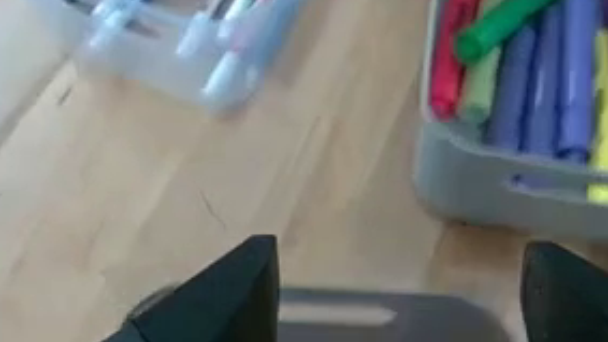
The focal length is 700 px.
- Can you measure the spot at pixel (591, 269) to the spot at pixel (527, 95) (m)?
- Roughly 0.300 m
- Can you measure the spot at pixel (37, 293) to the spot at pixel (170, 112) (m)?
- Roughly 0.114 m
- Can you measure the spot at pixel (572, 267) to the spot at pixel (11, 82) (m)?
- Roughly 0.363 m
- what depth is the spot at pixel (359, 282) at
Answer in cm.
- Roughly 33.9 cm
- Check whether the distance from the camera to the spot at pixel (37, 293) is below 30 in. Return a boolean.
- True
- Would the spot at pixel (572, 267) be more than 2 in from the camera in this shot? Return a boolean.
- True
